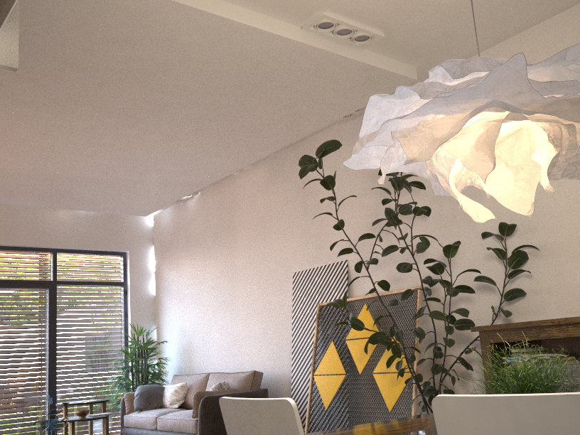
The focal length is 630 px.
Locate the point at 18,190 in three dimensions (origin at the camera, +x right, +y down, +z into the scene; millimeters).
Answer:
(-3552, -345, 8322)

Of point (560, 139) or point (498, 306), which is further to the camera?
point (498, 306)

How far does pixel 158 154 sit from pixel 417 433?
554 cm

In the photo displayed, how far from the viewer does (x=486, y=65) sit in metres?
1.86

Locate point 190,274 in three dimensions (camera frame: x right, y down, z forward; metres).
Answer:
(-1.48, 0.86, 9.43)

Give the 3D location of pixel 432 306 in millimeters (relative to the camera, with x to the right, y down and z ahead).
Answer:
(1310, 820, 5729)

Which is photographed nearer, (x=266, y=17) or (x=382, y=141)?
(x=382, y=141)

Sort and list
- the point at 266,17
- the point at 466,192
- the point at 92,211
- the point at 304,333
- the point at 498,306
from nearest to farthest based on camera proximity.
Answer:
the point at 266,17, the point at 498,306, the point at 466,192, the point at 304,333, the point at 92,211

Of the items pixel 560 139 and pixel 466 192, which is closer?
pixel 560 139

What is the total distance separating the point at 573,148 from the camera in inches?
93.3

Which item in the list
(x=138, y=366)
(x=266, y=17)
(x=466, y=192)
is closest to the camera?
(x=266, y=17)

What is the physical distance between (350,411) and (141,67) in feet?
12.0

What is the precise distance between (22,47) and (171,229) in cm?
550

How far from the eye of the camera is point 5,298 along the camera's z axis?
29.9 ft

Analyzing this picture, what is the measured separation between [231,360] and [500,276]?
14.1 feet

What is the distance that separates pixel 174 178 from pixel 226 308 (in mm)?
1887

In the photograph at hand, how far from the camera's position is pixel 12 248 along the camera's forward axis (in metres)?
9.26

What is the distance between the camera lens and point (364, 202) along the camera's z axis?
6569 mm

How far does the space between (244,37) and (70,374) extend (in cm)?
662

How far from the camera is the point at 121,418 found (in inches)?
330

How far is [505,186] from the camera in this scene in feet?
6.91

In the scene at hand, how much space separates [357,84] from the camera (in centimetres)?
574

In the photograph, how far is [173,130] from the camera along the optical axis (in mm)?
6564
